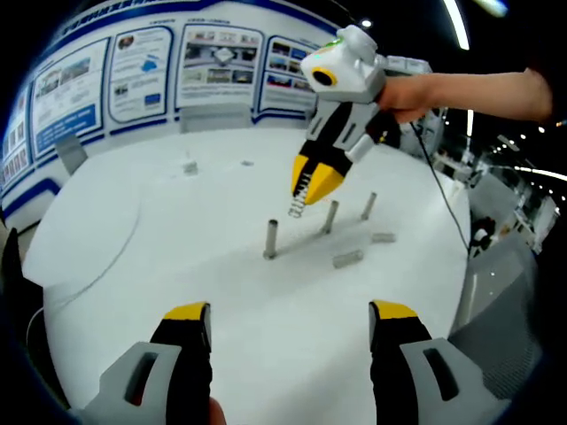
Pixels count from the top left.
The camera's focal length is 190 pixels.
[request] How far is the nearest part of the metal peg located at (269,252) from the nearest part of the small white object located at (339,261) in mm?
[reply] 78 millimetres.
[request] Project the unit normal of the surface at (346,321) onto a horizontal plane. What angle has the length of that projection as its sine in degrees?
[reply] 0 deg.
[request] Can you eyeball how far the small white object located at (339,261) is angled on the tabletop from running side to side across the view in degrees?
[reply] 19 deg.
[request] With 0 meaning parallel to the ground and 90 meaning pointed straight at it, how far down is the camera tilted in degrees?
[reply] 34 deg.
